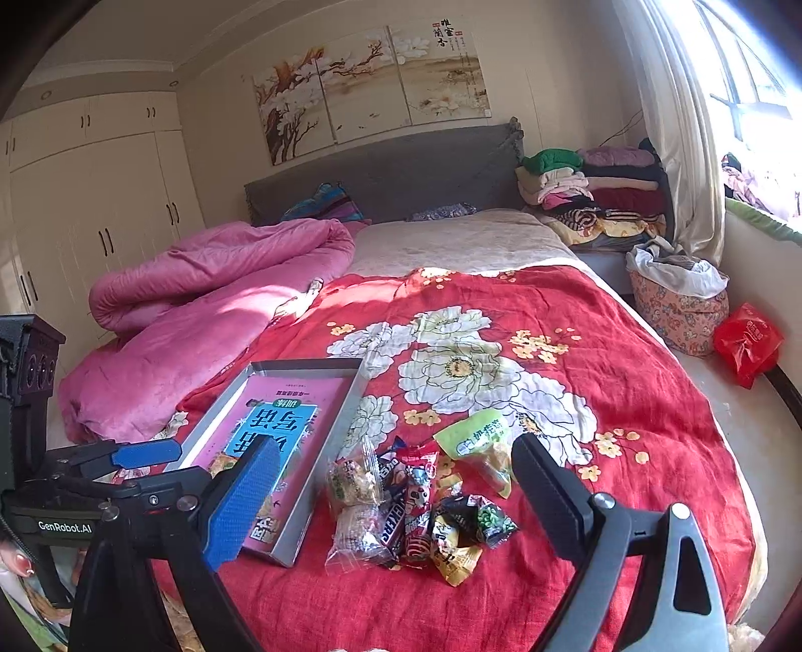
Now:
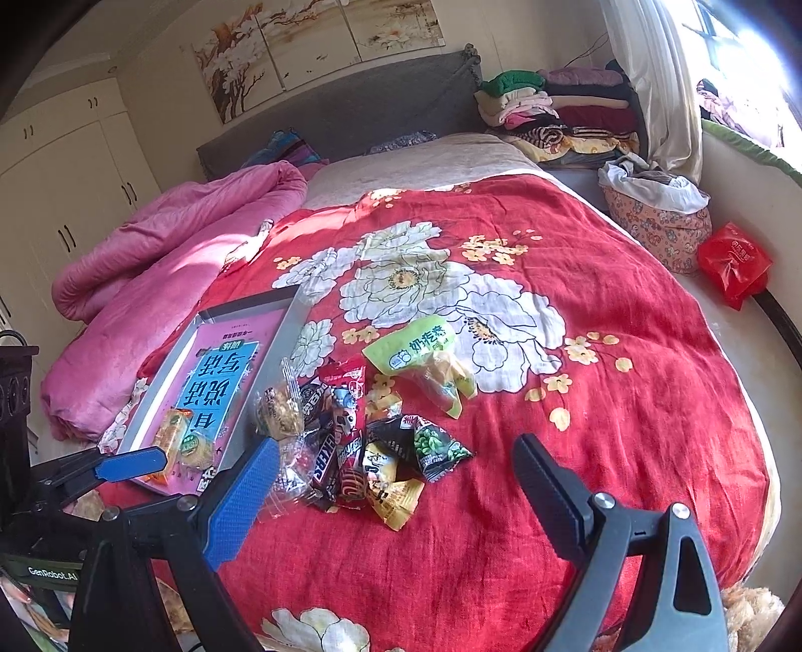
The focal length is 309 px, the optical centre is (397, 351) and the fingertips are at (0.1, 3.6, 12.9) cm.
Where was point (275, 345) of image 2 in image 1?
[341, 415]
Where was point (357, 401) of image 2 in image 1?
[431, 480]
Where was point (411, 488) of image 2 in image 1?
[472, 553]
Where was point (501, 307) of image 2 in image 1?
[546, 405]
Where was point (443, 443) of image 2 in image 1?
[500, 518]
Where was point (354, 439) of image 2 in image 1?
[425, 511]
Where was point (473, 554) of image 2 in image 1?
[518, 604]
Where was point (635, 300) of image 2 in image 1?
[656, 401]
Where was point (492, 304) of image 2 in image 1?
[540, 402]
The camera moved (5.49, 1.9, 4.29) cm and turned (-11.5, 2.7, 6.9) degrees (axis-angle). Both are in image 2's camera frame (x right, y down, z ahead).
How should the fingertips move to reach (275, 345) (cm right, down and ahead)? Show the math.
Same point in image 1: (341, 415)
Lens distortion: too large to triangulate
Depth by eye ≈ 31.9 cm
Right of the camera ≈ -13.3 cm
Down from the camera ≈ -0.6 cm
Offset = (right, down, depth) - fingertips = (-13.3, -0.6, 31.9) - (0.1, 3.6, 12.9) = (-13.4, -4.2, 19.0) cm
Between the fingers? no
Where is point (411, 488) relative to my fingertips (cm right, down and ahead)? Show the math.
Same point in image 1: (472, 553)
Lens distortion: too large to triangulate
Depth by eye ≈ 18.2 cm
Right of the camera ≈ 0.9 cm
Down from the camera ≈ 8.7 cm
Offset = (right, down, depth) - fingertips = (0.9, 8.7, 18.2) - (0.1, 3.6, 12.9) = (0.8, 5.1, 5.3) cm
Between the fingers? no
